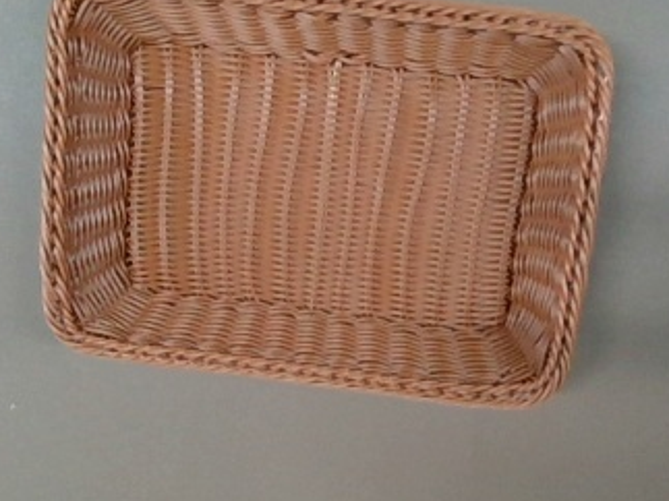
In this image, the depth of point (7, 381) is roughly 23.7 inches.
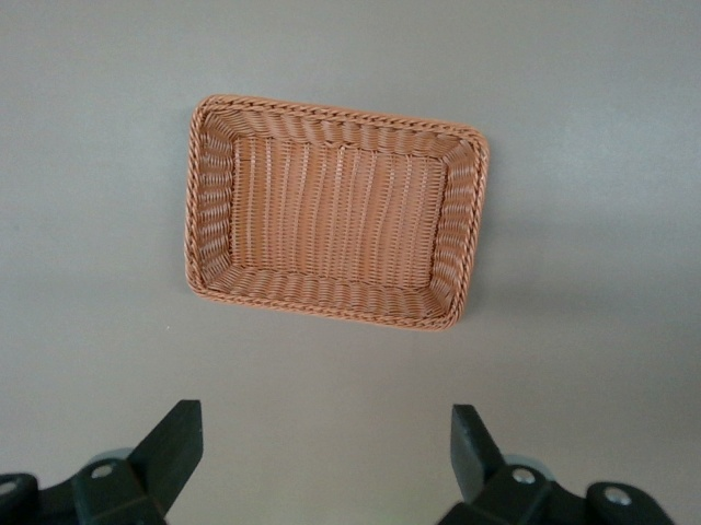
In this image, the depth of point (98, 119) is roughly 21.7 inches.
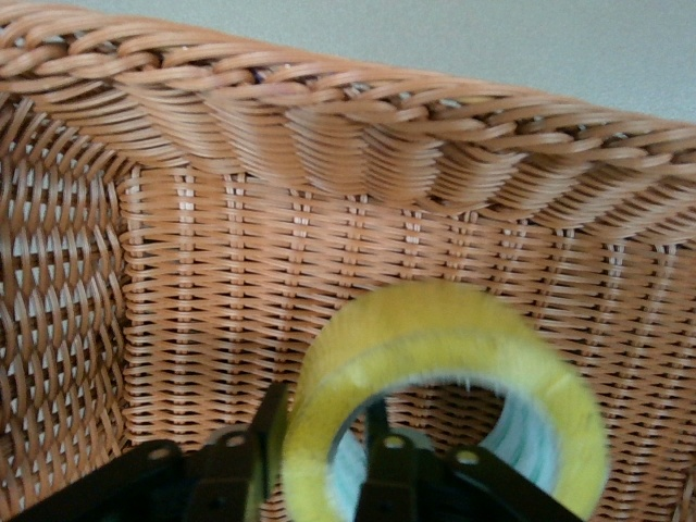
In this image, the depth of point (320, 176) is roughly 6.1 inches.
